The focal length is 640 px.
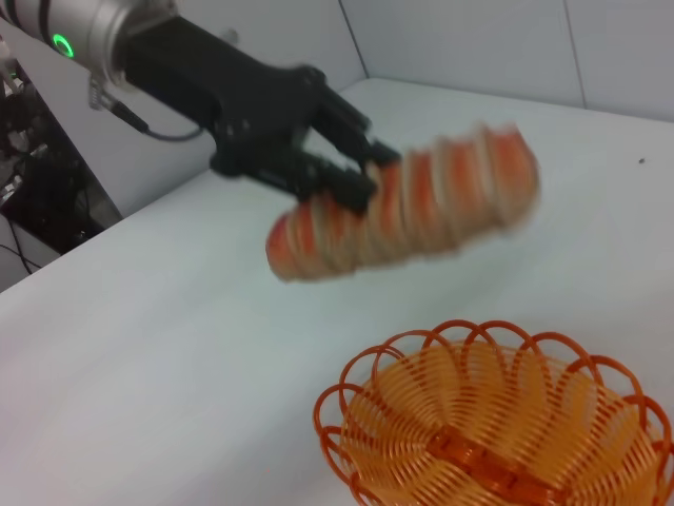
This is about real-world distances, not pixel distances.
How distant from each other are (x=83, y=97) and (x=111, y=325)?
32.4 cm

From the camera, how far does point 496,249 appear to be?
0.474m

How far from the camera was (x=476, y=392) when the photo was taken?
0.343m

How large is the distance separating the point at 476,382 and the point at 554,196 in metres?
0.212

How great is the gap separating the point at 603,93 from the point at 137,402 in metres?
0.476

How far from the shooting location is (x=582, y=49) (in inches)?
22.23

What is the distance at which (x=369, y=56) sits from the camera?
0.908m

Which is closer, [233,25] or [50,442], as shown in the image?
[50,442]

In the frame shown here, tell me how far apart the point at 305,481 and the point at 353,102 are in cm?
61.6

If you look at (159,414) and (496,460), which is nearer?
(496,460)

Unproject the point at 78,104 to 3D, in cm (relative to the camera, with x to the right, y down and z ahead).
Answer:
(-32.7, -18.5, 79.3)

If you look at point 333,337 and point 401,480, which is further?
point 333,337

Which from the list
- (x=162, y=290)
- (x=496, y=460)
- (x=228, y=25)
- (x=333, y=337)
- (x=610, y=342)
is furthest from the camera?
(x=228, y=25)

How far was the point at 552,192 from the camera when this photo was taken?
506mm

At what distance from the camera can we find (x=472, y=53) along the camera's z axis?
70.1cm

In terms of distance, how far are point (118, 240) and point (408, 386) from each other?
0.559 meters

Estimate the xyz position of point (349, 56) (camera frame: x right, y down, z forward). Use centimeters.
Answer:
(0.8, -28.7, 92.6)

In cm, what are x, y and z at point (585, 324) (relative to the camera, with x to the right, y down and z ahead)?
(14.3, 4.1, 38.0)

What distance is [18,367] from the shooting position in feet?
2.064

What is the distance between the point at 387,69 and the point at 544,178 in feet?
1.373

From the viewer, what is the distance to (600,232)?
0.443m

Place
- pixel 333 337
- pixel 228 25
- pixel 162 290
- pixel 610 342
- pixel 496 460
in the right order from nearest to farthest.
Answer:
pixel 496 460, pixel 610 342, pixel 333 337, pixel 162 290, pixel 228 25

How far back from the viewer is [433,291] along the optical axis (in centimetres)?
46.3
